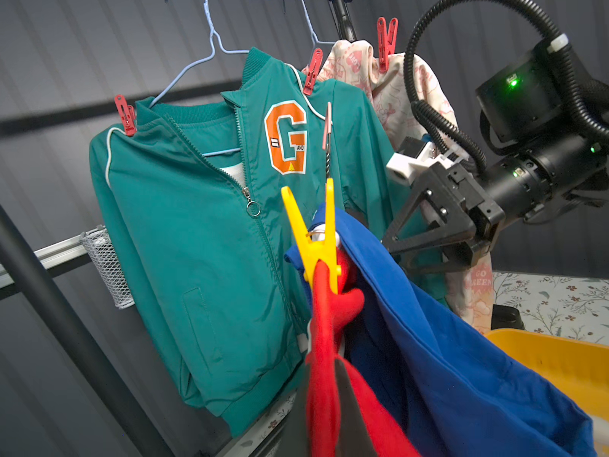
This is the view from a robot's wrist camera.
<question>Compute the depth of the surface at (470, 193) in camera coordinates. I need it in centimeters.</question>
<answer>Its depth is about 21.2 cm.</answer>
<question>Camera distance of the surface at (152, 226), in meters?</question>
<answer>0.351 m.</answer>
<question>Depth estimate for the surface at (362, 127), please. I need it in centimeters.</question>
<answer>36.3 cm from the camera.</answer>
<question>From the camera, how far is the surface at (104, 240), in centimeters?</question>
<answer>The camera is 37.9 cm from the surface at (104, 240).</answer>
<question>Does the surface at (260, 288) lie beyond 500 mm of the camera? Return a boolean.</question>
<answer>False</answer>
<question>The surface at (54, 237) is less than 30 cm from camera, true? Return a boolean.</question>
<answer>False</answer>
